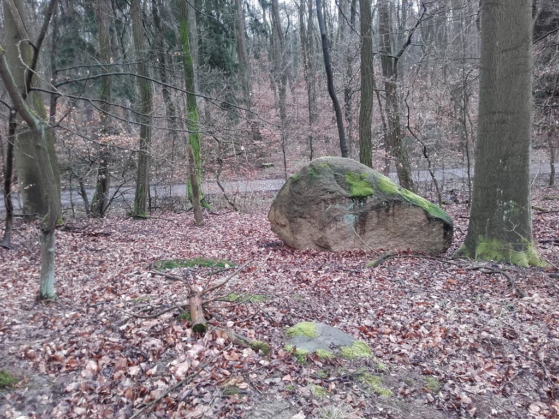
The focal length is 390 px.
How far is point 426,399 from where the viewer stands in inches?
138

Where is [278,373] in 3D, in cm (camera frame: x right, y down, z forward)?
(-1, 153, 365)

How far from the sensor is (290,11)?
3008 centimetres

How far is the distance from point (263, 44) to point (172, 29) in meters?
10.8

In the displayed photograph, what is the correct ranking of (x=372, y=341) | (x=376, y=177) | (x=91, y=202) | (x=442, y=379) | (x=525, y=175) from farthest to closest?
(x=91, y=202) > (x=376, y=177) > (x=525, y=175) > (x=372, y=341) > (x=442, y=379)

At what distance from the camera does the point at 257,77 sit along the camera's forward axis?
2273cm

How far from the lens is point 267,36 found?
2762cm

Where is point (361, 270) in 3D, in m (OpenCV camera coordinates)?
(1.45, 1.08, 6.95)

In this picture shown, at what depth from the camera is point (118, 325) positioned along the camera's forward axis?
14.2ft

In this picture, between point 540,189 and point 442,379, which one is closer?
point 442,379

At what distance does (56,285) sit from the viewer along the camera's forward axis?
228 inches

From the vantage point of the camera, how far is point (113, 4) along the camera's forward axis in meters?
15.6

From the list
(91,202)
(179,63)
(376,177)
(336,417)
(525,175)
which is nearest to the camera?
(336,417)

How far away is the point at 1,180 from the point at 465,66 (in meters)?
16.0

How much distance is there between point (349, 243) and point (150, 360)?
5359 mm

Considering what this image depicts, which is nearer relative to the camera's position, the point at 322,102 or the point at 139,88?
the point at 139,88

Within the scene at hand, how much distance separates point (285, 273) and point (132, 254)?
3295 mm

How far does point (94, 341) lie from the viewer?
3.97 meters

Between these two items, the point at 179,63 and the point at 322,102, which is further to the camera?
the point at 322,102

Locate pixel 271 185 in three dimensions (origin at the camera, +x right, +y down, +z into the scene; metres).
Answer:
(-0.38, -1.14, 18.84)

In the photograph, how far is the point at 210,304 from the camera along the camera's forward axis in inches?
186

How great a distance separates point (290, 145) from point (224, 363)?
1672cm

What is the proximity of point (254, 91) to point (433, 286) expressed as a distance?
19024 mm
